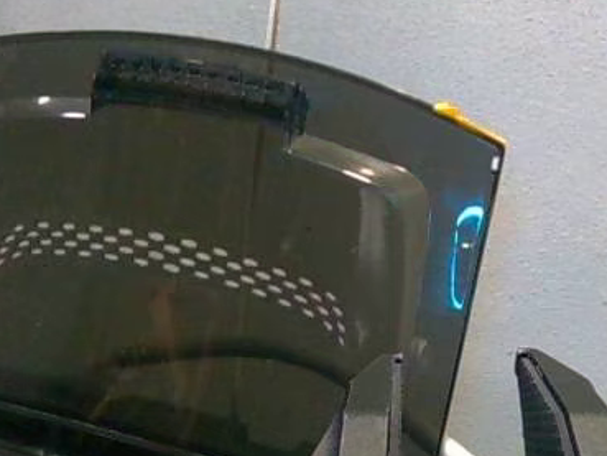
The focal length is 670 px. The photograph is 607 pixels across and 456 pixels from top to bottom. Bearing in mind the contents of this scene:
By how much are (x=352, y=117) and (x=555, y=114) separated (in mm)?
200

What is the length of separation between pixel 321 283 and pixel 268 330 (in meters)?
0.05

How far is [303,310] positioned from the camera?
17.18 inches

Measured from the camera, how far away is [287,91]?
0.44 metres

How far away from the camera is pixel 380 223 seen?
42.3 centimetres

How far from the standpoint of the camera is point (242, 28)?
1.951ft

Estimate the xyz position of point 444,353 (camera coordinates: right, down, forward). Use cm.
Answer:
(9.2, 8.1, 42.1)

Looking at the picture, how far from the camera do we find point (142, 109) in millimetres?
462

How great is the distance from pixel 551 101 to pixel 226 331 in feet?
1.04

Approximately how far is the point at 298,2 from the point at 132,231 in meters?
0.25

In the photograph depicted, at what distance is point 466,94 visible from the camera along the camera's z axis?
54.5cm

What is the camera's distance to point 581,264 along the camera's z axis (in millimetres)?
516

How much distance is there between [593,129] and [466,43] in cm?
12.5

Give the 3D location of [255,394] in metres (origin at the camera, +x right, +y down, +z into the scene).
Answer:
(-0.031, 0.110, 0.438)

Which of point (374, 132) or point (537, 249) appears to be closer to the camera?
point (374, 132)

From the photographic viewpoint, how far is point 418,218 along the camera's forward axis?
422 mm

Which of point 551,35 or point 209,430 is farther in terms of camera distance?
point 551,35

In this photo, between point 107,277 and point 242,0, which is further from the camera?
point 242,0

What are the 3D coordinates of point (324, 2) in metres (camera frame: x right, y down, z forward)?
(0.020, -0.188, 0.578)

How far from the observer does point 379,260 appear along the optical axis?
42.4 cm

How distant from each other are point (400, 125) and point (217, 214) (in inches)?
5.22
